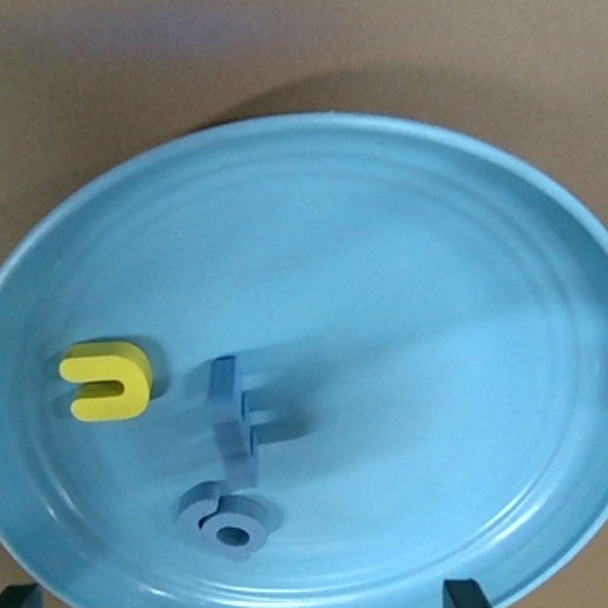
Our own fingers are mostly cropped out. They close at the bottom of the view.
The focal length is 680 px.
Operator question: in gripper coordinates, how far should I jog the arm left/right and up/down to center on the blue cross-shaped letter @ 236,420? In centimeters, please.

left 0.4 centimeters, then up 3.4 centimeters

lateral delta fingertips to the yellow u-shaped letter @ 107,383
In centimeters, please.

left 4.3 centimeters

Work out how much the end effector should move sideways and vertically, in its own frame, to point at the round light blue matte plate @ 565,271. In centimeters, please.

right 8.5 centimeters, then up 7.7 centimeters

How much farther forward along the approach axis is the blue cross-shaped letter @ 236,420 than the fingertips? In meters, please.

0.038 meters

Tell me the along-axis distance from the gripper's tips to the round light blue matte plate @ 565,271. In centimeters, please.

2.6 centimeters

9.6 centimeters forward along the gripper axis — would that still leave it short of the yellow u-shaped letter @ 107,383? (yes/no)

no

